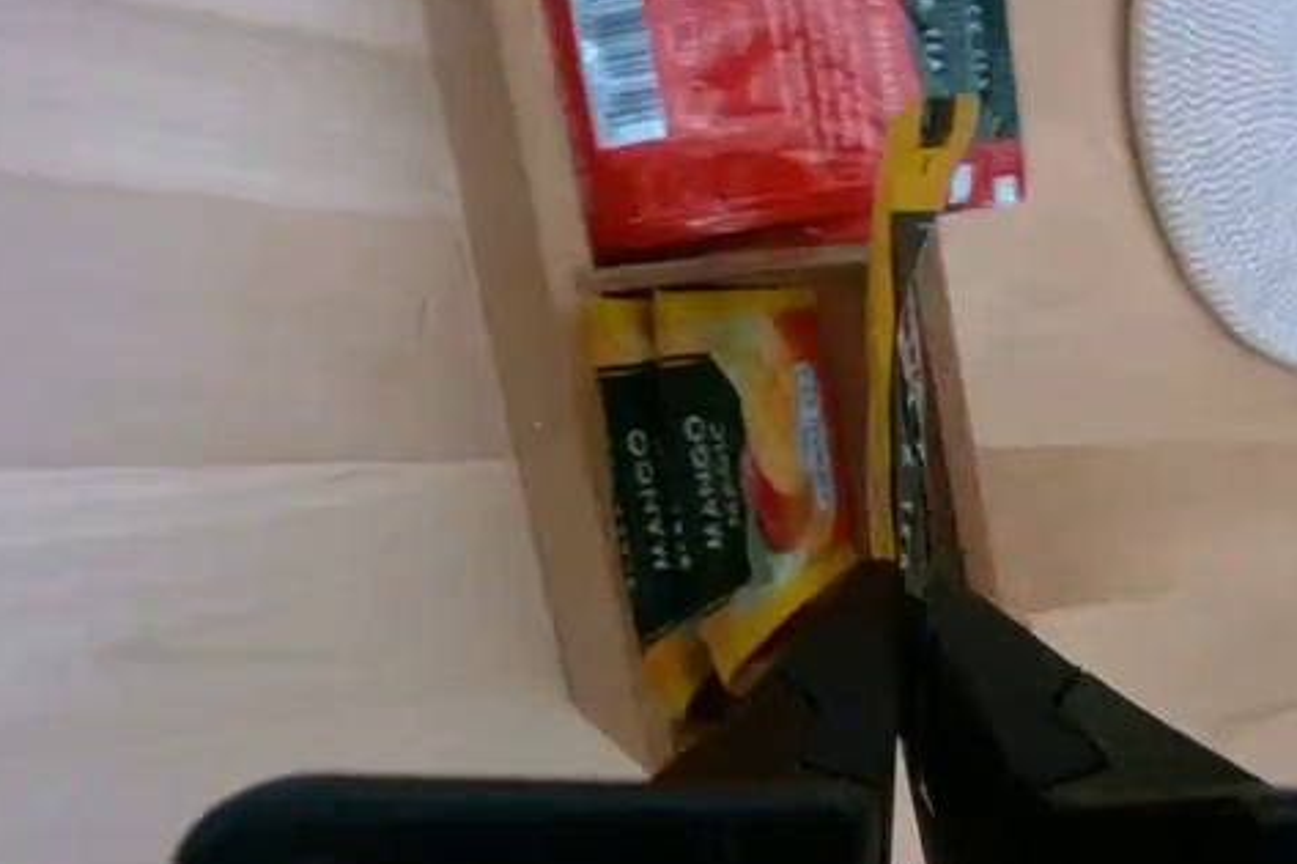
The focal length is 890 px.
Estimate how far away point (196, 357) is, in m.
0.154
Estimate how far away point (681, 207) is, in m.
0.152
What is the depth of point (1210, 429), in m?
0.292
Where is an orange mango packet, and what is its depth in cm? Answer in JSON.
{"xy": [758, 489], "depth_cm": 15.1}
